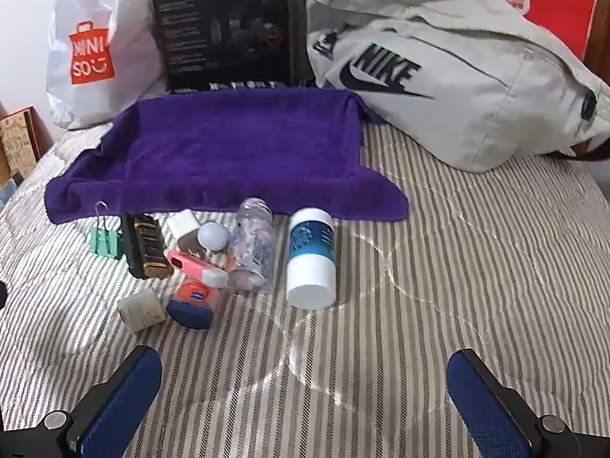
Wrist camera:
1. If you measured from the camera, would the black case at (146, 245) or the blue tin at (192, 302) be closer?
the blue tin
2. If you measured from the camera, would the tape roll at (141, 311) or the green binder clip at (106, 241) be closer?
the tape roll
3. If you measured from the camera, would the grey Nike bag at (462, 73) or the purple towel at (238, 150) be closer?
the grey Nike bag
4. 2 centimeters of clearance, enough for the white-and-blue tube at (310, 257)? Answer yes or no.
no
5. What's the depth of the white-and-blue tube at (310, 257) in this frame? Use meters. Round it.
0.24 meters
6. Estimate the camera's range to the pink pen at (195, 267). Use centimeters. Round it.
25 centimeters
